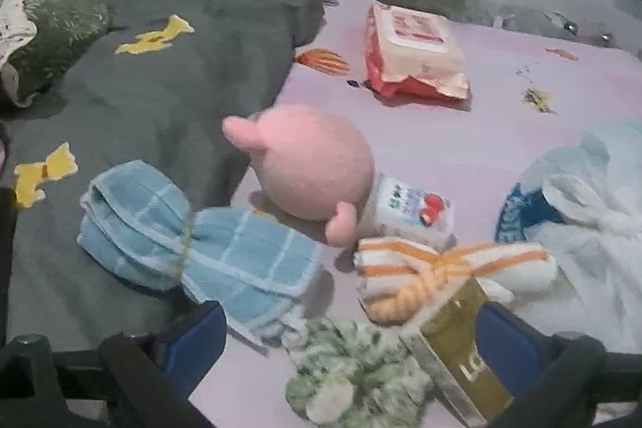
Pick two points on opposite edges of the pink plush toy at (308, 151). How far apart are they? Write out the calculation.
Real size: about 7.6 cm
Edges: (272, 202), (335, 115)
Size in pixels = sqrt((335 - 272)^2 + (202 - 115)^2) = 107 px
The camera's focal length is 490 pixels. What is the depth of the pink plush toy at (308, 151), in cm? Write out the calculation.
Depth = focal length * real size / size in pixels = 490 * 7.6 / 107 = 34.8 cm
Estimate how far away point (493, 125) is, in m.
0.52
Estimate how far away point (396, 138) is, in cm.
47.2
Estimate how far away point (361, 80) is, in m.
0.55
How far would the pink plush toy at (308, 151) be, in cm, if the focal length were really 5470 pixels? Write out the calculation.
Depth = focal length * real size / size in pixels = 5470 * 7.6 / 107 = 388.5 cm
